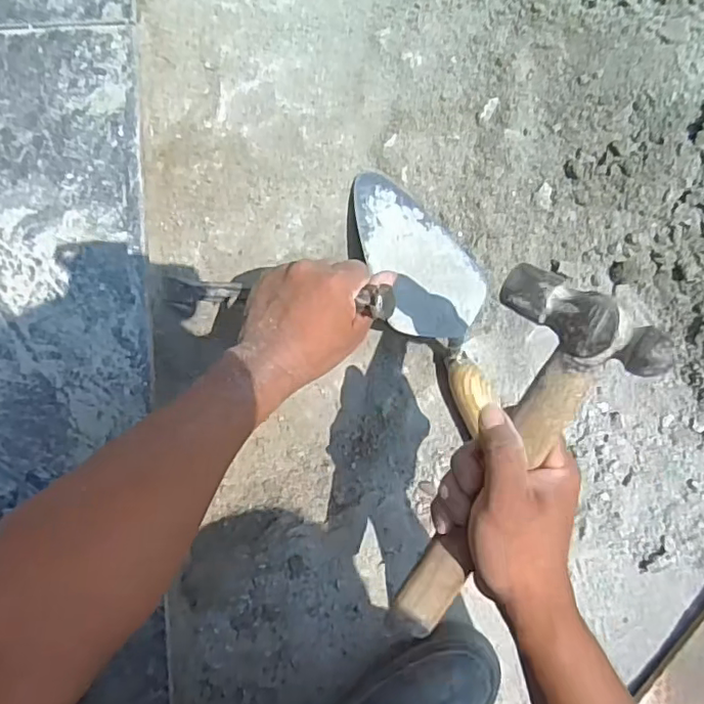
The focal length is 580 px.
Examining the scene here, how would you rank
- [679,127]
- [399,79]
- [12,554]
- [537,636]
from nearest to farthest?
[12,554] < [537,636] < [679,127] < [399,79]

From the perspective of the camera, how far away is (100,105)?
424 millimetres

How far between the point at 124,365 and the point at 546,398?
12.02 inches

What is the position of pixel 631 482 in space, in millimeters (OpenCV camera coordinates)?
(261, 122, 540)

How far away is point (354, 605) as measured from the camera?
20.36 inches

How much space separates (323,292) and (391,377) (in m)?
0.168

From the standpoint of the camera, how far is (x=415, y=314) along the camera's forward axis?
19.00 inches

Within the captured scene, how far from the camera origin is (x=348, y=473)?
54.0cm

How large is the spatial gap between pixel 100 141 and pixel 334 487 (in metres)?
0.347

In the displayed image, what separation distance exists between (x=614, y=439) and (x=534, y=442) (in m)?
0.245

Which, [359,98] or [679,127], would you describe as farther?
[359,98]

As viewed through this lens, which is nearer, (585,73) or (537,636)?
(537,636)

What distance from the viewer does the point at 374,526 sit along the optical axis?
0.520m

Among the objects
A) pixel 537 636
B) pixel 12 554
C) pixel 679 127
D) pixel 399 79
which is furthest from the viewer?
pixel 399 79

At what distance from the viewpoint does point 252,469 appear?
55.0 cm

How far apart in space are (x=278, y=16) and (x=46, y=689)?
523 millimetres

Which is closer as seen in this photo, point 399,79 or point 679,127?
point 679,127

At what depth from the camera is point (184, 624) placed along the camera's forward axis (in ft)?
1.592

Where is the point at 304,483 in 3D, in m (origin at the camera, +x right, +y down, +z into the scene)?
(-0.045, 0.124, 0.546)

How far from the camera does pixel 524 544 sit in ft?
1.056

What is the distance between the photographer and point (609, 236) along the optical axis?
1.679 feet

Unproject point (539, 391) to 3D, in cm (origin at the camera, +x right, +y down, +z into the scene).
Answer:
(10.9, 2.3, 33.5)

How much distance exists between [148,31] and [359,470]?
1.434 ft
